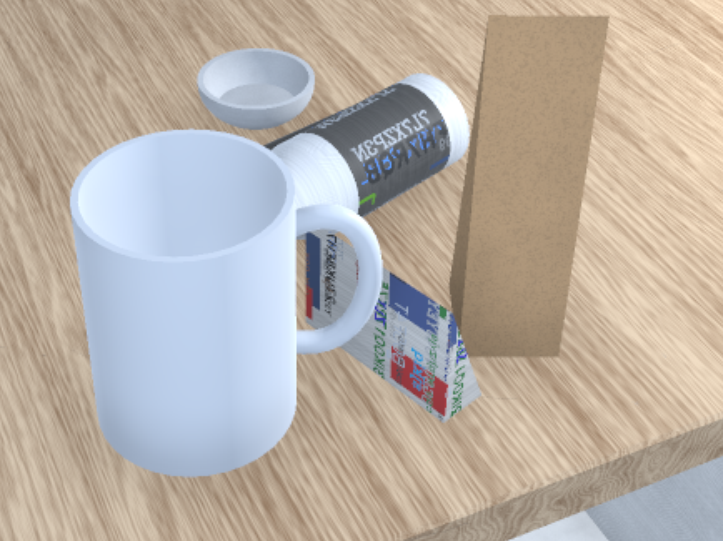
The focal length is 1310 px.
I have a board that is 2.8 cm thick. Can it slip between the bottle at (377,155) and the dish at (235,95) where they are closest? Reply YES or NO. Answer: YES.
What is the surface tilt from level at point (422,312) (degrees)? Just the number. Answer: 90
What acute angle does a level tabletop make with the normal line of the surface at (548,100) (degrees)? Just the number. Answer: 0
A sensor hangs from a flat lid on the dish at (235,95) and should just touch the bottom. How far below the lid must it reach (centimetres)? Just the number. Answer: 1.8
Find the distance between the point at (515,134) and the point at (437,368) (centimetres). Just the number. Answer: 10.3
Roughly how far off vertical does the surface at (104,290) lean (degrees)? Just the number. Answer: 0
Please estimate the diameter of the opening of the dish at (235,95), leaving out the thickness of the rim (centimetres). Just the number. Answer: 6.0
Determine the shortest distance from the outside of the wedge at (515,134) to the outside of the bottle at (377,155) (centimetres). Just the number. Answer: 5.5
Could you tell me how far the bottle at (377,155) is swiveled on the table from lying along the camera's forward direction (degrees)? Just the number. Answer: 43
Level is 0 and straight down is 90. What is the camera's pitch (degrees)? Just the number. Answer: 40
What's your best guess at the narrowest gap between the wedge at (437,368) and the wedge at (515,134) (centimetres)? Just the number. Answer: 1.0
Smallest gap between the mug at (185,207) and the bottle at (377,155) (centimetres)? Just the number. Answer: 3.7
